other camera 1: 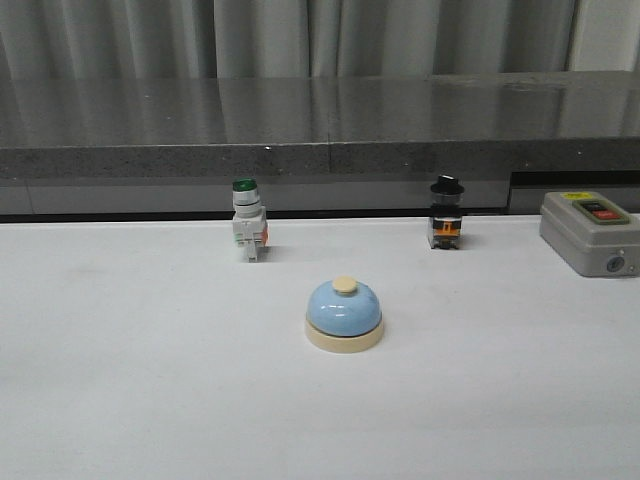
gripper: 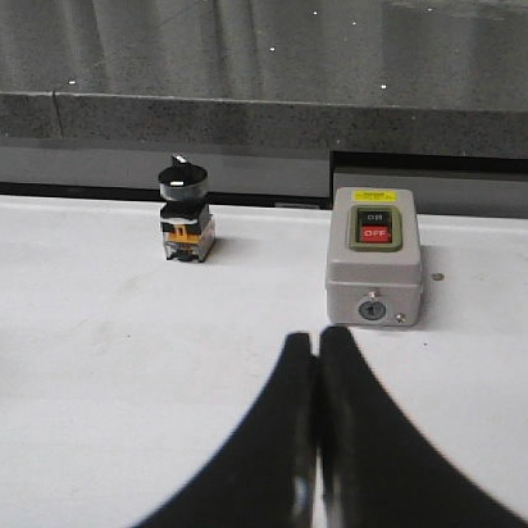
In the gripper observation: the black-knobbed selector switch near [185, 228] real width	3.4 centimeters
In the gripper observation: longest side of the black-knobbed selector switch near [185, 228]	7.8 centimeters
